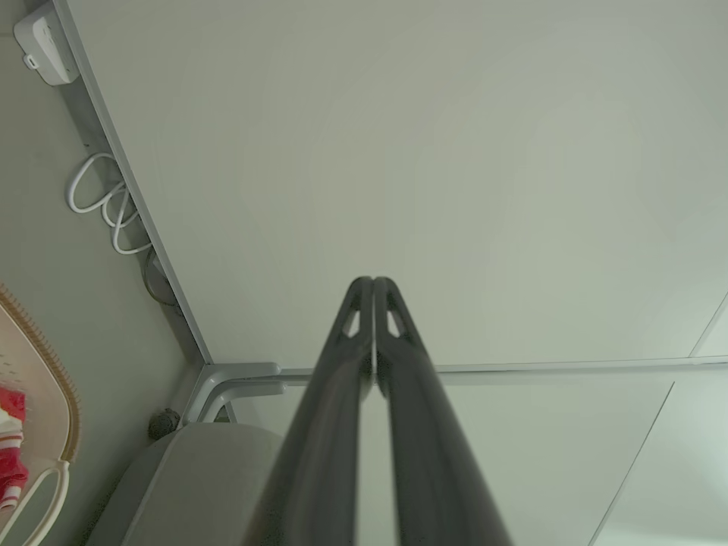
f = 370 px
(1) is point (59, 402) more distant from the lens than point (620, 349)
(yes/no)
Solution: No
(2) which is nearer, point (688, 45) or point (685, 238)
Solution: Point (688, 45)
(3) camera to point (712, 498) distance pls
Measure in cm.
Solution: 113.5 cm
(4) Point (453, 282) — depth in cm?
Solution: 75.2 cm
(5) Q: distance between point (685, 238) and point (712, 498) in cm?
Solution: 109.1 cm
